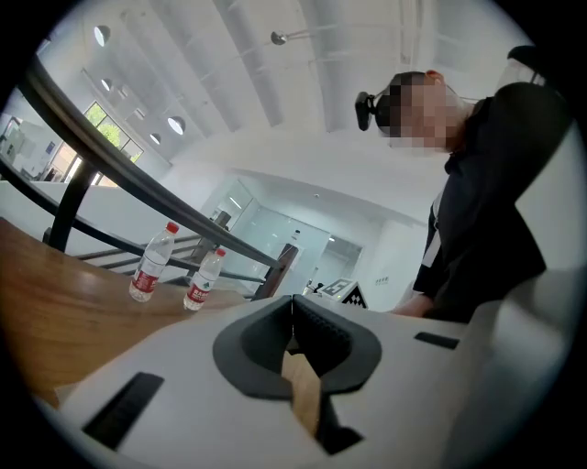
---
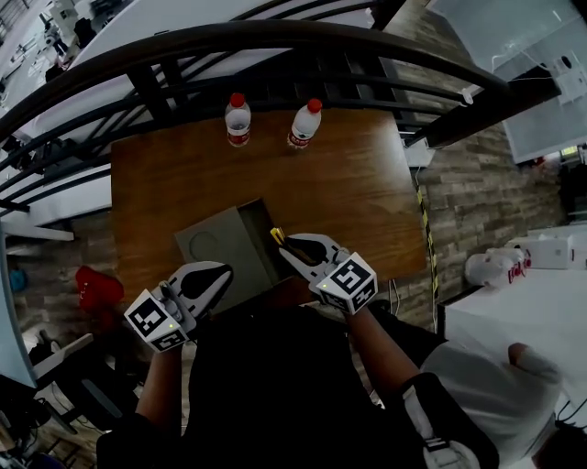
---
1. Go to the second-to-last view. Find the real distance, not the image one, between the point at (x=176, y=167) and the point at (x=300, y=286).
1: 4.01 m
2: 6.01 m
2: 6.01 m
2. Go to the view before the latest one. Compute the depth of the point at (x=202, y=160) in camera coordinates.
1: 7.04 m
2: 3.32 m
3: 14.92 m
2: 3.32 m
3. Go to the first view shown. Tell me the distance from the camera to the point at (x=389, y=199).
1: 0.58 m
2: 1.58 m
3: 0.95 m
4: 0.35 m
2: 1.58 m
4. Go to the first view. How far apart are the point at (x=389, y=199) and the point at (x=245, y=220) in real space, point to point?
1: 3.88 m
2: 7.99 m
1: 3.88 m
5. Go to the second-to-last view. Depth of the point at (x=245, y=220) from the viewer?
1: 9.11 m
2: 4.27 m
2: 4.27 m
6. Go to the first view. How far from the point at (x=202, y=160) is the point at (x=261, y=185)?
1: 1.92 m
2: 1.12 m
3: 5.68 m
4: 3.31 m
1: 1.92 m
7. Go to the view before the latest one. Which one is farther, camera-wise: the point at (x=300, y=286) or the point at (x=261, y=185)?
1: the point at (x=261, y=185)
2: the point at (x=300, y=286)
1: the point at (x=261, y=185)
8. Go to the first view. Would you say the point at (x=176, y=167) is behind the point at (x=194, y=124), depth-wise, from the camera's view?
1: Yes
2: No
1: Yes
